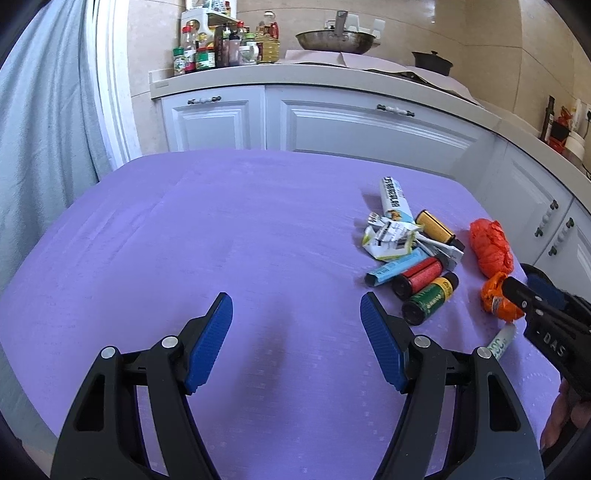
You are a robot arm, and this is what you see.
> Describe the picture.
Black gripper arms with blue pads reach over a purple-covered table holding a cluster of tubes, wrappers and crumpled plastic, with a kitchen counter and cabinets behind.
> Say how much deeper the spot at pixel (182, 121) sits than the spot at pixel (284, 335).
0.492 metres
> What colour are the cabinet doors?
White
> Distance of the spot at pixel (205, 243) from the lens?
0.229 metres
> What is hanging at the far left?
A curtain
